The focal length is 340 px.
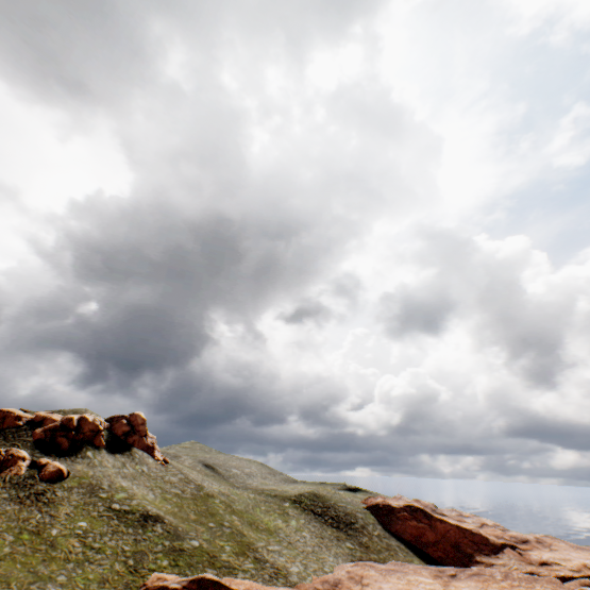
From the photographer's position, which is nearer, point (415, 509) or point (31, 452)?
point (31, 452)

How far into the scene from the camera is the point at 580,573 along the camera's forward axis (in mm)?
57045

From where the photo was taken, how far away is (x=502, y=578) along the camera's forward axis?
50.7 metres

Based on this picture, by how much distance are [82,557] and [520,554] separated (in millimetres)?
75534

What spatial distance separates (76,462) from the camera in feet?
181

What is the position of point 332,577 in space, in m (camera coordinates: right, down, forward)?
(4.86, 38.07, 45.98)

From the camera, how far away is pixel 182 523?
165 ft

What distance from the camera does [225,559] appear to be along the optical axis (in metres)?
44.7

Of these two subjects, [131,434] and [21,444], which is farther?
[131,434]

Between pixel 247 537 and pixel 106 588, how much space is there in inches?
852

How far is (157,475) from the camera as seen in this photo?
6307 cm

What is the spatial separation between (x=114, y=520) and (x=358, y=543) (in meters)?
39.8

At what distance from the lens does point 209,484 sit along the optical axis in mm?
67927

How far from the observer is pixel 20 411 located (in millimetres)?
61700

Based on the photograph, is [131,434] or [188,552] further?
[131,434]

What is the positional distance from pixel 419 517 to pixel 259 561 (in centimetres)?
3835

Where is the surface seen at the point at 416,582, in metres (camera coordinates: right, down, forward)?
(16.48, 39.62, 47.46)

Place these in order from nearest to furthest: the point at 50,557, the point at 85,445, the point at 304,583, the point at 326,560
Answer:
the point at 50,557
the point at 304,583
the point at 326,560
the point at 85,445

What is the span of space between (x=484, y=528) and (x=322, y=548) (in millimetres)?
43447

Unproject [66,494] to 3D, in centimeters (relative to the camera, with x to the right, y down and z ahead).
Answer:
(-3214, 2833, 4718)

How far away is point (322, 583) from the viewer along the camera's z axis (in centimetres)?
4438

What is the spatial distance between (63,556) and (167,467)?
31.9 meters

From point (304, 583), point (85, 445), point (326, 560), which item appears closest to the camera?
point (304, 583)
